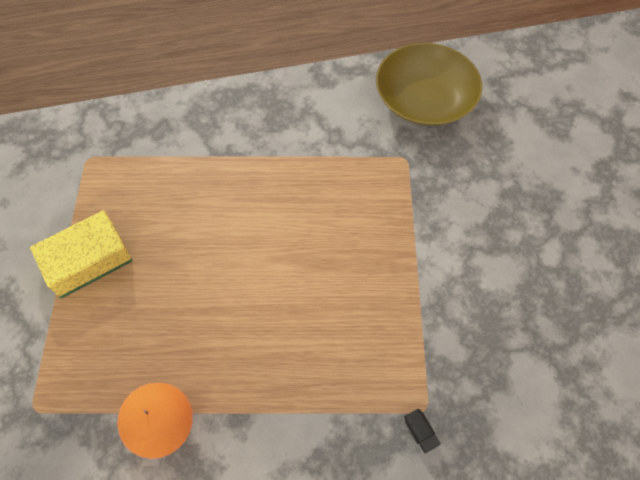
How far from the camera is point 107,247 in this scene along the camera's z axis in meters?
0.695

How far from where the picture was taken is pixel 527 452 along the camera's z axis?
62.8 cm

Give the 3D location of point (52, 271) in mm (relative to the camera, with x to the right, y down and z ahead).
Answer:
(-304, 36, 680)

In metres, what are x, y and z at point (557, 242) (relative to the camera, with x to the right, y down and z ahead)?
(0.295, 0.003, 0.743)

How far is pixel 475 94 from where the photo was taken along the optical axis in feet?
2.686

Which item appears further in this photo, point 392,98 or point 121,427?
point 392,98

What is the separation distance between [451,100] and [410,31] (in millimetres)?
1239

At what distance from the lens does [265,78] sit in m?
0.865

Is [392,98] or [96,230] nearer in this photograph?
[96,230]

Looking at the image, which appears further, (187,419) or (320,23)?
(320,23)

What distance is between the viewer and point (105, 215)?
714mm

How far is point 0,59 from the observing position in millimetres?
1913

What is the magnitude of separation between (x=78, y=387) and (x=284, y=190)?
13.25 inches

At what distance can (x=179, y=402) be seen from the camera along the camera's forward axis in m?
0.597

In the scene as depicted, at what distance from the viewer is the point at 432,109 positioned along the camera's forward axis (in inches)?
32.84

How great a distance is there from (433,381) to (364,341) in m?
0.088

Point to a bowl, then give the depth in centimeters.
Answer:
(428, 84), 85.5 centimeters

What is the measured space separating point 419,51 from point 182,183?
1.258 feet
